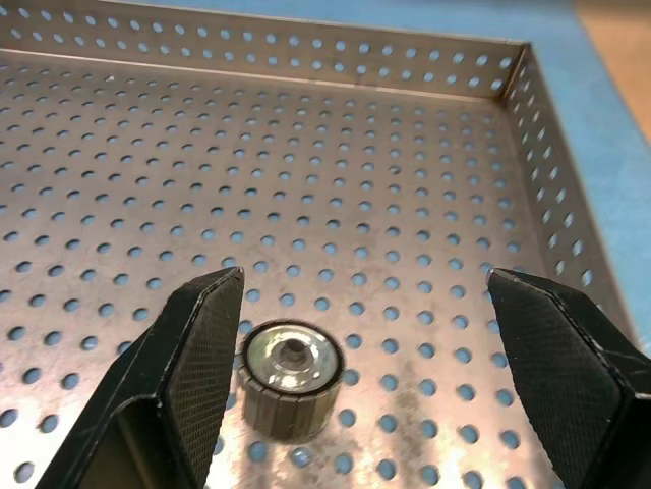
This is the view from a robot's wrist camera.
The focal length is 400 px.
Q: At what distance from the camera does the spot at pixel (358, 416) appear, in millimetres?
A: about 150 millimetres
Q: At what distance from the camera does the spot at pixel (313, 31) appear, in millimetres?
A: about 253 millimetres
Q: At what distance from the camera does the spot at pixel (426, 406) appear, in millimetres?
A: about 153 millimetres
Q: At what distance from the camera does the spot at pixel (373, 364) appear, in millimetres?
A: about 162 millimetres
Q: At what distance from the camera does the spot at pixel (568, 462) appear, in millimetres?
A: about 69 millimetres
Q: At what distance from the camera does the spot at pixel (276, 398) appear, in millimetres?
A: about 122 millimetres
